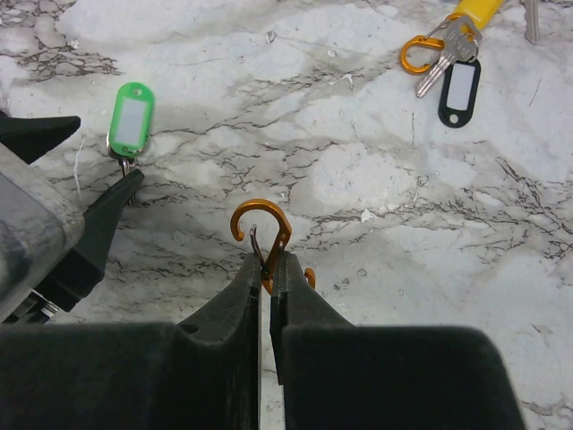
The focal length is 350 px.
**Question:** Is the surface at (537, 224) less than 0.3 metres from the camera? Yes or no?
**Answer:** Yes

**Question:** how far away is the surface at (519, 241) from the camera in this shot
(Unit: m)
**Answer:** 0.228 metres

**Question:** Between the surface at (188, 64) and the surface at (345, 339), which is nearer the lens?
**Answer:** The surface at (345, 339)

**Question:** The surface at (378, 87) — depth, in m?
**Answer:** 0.230 metres

